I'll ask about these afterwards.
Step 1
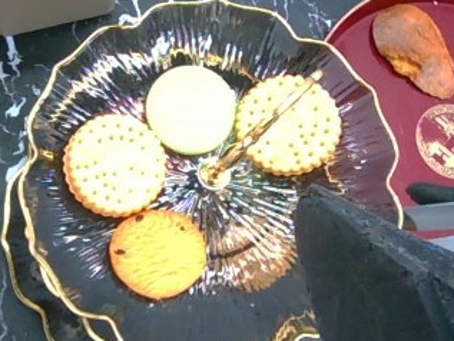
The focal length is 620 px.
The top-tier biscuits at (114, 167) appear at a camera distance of 28.1 cm.
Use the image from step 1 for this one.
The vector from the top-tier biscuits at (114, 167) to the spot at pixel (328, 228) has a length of 16.5 cm.
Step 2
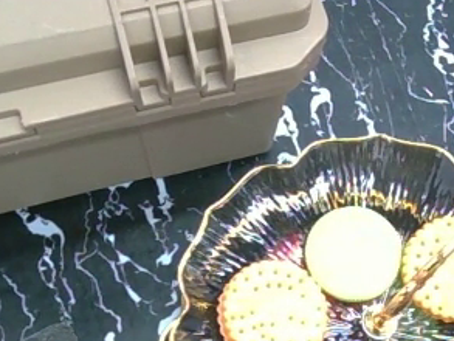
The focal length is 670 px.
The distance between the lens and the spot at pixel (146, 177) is 56.3 cm.
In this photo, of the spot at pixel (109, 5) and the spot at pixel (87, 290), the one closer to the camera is the spot at pixel (109, 5).
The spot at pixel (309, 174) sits 31.0 cm from the camera.
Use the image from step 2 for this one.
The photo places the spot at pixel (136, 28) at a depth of 37.9 cm.
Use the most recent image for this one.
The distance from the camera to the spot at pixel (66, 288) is 53.9 cm.
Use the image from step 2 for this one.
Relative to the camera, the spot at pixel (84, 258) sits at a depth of 54.9 cm.
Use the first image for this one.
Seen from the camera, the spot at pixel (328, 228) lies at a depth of 13.4 cm.
